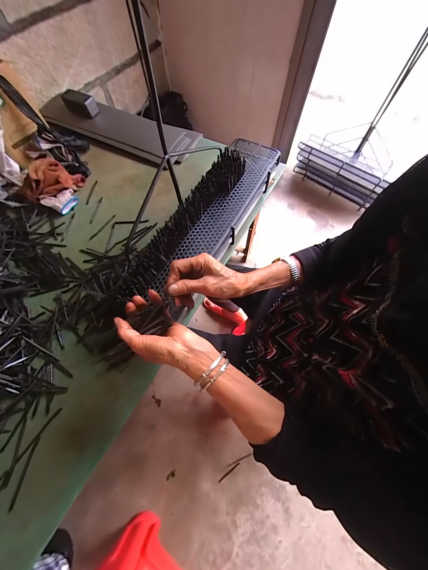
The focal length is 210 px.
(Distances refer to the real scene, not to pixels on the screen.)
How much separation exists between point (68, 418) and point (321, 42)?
1.928 meters

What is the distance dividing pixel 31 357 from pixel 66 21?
4.358 ft

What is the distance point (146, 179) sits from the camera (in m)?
0.678

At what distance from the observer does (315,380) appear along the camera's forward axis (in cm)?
28.0

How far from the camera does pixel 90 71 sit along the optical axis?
1.061m

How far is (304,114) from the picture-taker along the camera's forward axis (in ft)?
5.407

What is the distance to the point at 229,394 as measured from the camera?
0.943 feet

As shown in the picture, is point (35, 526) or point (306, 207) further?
point (306, 207)

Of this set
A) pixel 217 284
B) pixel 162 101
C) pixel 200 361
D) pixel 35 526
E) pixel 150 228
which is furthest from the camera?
pixel 162 101

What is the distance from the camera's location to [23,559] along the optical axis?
0.341 m

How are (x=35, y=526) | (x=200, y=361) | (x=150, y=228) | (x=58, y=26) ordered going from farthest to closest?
1. (x=58, y=26)
2. (x=150, y=228)
3. (x=35, y=526)
4. (x=200, y=361)

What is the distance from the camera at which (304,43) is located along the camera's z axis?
106.2 cm

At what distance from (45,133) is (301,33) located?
4.053ft

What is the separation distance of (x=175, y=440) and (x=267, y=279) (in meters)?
0.908

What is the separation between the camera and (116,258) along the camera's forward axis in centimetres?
56.5

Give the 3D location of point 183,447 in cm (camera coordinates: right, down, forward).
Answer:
(-13.1, 69.9, 89.6)

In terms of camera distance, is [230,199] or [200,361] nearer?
[200,361]

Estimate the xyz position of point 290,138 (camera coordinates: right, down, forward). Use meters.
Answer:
(0.637, -1.220, 1.734)

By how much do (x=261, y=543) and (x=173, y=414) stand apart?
544 millimetres

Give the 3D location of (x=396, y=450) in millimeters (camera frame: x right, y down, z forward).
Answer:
(161, 147, 185)

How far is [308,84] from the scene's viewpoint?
4.355ft

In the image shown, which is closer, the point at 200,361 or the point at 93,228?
the point at 200,361

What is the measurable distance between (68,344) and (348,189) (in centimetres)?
152.1
